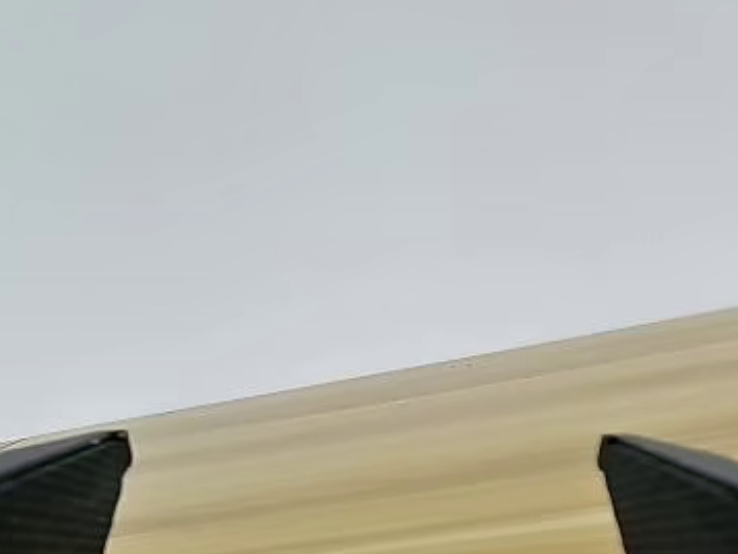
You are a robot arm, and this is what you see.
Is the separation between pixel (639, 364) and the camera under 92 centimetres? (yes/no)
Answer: yes
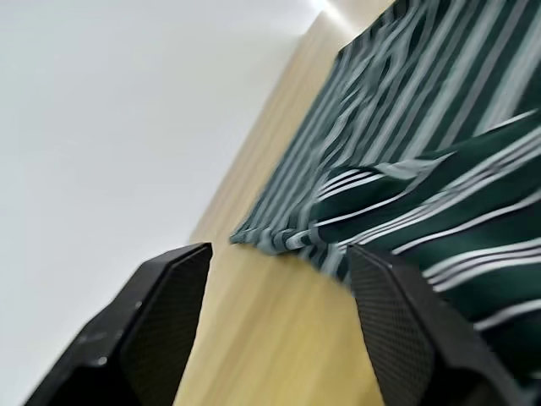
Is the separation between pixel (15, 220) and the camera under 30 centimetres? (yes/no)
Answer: no
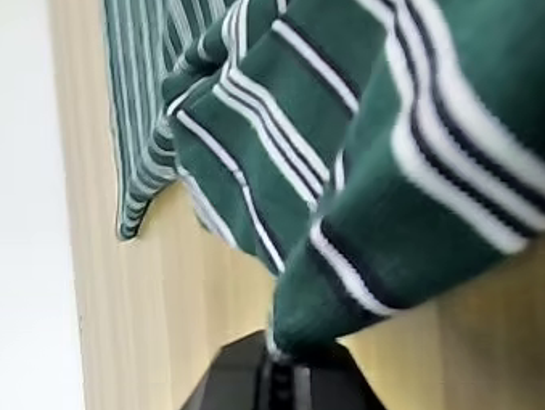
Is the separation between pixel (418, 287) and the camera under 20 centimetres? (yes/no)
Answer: yes
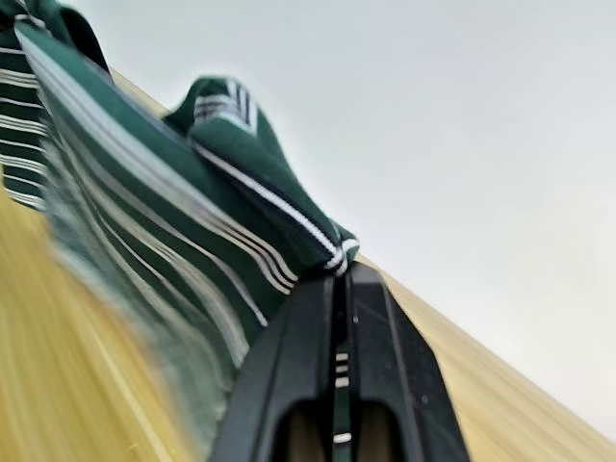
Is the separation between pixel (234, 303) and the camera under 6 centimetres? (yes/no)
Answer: no
